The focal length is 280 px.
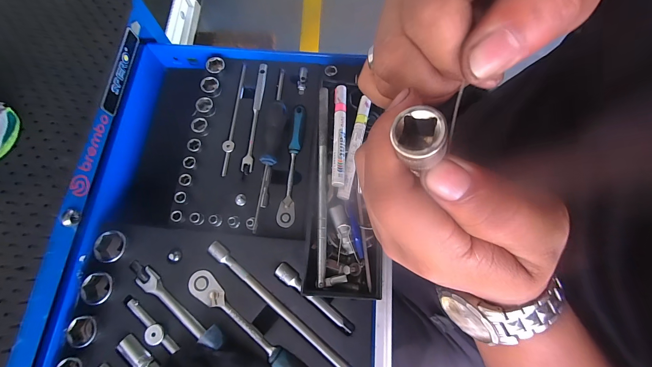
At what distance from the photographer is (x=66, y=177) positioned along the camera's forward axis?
32.1 cm

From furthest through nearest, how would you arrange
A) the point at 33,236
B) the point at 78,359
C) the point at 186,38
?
1. the point at 186,38
2. the point at 78,359
3. the point at 33,236

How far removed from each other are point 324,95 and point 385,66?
0.865 feet

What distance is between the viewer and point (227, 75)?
1.497 feet

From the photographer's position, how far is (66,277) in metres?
0.351

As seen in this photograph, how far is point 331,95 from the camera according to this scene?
392mm

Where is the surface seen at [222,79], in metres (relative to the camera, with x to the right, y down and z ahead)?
(-0.168, -0.168, 0.451)

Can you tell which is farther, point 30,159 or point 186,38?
point 186,38

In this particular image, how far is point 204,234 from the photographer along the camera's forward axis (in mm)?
382

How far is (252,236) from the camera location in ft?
1.248

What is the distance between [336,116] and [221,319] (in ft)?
0.975

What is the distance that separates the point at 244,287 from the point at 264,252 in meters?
0.051

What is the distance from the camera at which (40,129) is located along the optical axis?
1.102ft

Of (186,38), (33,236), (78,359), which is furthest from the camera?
(186,38)

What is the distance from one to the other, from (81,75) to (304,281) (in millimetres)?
389

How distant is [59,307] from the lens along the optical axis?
1.119 ft

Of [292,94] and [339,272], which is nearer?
[339,272]

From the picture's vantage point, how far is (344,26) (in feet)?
7.351

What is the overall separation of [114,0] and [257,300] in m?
0.462

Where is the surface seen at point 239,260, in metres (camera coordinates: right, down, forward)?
(-0.116, 0.103, 0.371)

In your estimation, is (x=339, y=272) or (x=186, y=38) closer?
(x=339, y=272)

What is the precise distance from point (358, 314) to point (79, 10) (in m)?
0.561

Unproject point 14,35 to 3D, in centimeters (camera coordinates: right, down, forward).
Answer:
(-42.0, -19.9, 37.3)
